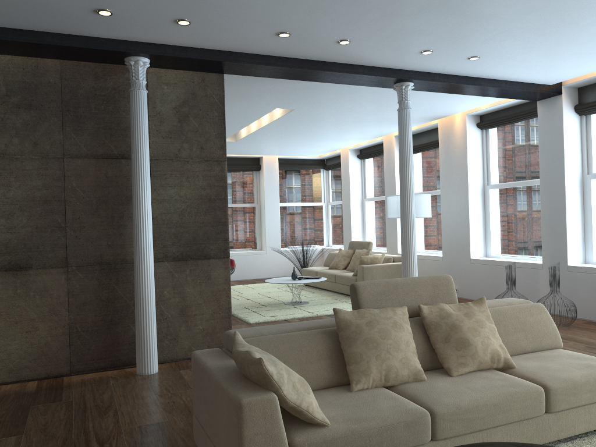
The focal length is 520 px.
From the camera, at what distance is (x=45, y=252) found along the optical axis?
4663 millimetres

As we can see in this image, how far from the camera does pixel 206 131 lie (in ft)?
17.3

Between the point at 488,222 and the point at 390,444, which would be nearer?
the point at 390,444

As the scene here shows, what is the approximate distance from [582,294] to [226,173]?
4703 mm

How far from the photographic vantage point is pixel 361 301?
3.26m

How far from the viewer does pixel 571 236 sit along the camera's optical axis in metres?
6.72

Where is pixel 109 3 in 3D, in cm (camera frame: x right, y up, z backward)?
(-139, 162, -380)

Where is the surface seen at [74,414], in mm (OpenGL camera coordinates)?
(-1623, -1387, -3743)

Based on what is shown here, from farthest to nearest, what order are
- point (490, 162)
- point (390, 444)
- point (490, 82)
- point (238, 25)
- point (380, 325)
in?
point (490, 162) > point (490, 82) > point (238, 25) > point (380, 325) > point (390, 444)

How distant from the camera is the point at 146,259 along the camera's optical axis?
15.5ft

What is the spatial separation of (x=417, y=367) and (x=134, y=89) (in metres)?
3.44

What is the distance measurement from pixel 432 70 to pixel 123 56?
3.29 metres

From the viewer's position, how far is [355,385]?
9.40 feet

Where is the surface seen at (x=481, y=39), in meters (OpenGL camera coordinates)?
(1.71, 1.72, -4.82)

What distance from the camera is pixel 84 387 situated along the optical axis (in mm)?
4371

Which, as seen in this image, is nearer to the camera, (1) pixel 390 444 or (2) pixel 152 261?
(1) pixel 390 444

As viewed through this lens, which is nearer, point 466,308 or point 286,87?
point 466,308

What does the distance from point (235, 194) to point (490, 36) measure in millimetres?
8751

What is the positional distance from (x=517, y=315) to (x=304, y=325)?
158cm

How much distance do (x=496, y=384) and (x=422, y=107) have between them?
551 cm

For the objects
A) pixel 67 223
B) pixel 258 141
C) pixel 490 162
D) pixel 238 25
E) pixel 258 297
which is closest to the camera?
pixel 238 25

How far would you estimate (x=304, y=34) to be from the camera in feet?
14.9

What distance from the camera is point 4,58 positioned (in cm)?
456
